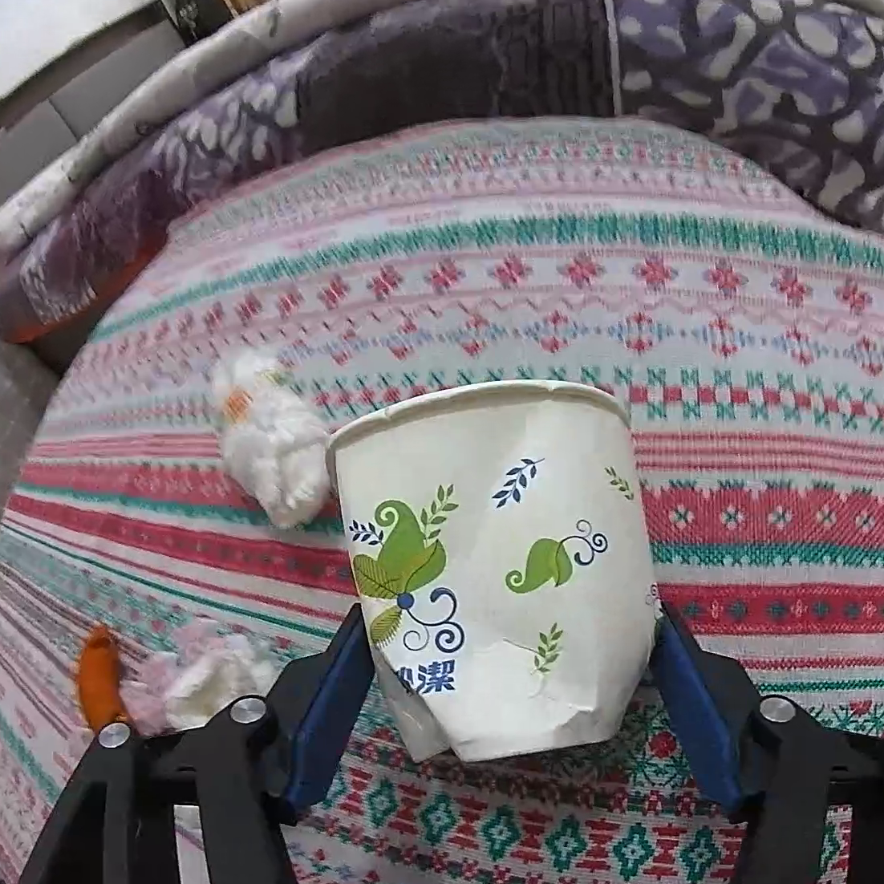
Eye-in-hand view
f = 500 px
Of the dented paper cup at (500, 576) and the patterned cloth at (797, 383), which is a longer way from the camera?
The patterned cloth.

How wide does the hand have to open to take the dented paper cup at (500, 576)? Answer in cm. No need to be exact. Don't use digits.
Seven centimetres.

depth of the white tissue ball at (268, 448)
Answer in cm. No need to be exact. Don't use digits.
Fifteen centimetres.

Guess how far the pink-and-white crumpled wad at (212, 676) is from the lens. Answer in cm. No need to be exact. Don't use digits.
Eleven centimetres.

